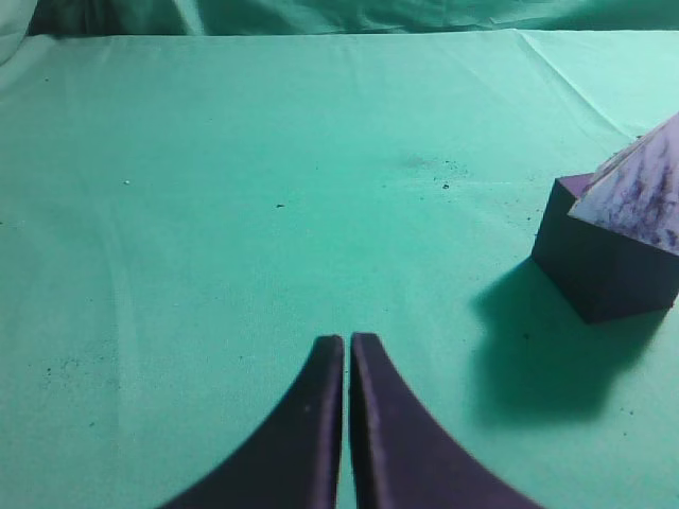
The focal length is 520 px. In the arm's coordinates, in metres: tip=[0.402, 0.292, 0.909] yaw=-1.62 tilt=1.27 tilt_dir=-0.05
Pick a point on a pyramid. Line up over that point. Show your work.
Pyramid: at (642, 193)
Going straight down, the gripper lands: below the image
Gap right in the image: about 0.140 m
Gap up in the image: about 0.134 m
Image right, in the arm's axes = (cos(yaw), sin(yaw)) = (cos(-1.62), sin(-1.62)) = (-0.049, -0.999)
Image up, in the arm's axes = (-sin(yaw), cos(yaw)) = (0.999, -0.049)
Move = gap right * image right + gap up * image up = 0.140 * (-0.049, -0.999) + 0.134 * (0.999, -0.049) = (0.127, -0.146) m
Goal = tip + move = (0.402, 0.292) + (0.127, -0.146) = (0.529, 0.146) m
Length of the move = sqrt(0.127^2 + (-0.146)^2) = 0.194 m
Lined up already (within 0.02 m)? 0.194 >= 0.02, so no
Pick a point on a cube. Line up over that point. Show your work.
Cube: at (605, 266)
Going straight down, the gripper lands: below the image
Gap right in the image: about 0.136 m
Gap up in the image: about 0.132 m
Image right, in the arm's axes = (cos(yaw), sin(yaw)) = (cos(-1.62), sin(-1.62)) = (-0.049, -0.999)
Image up, in the arm's axes = (-sin(yaw), cos(yaw)) = (0.999, -0.049)
Move = gap right * image right + gap up * image up = 0.136 * (-0.049, -0.999) + 0.132 * (0.999, -0.049) = (0.125, -0.142) m
Goal = tip + move = (0.402, 0.292) + (0.125, -0.142) = (0.527, 0.150) m
Length of the move = sqrt(0.125^2 + (-0.142)^2) = 0.189 m
Lined up already (within 0.02 m)? 0.189 >= 0.02, so no
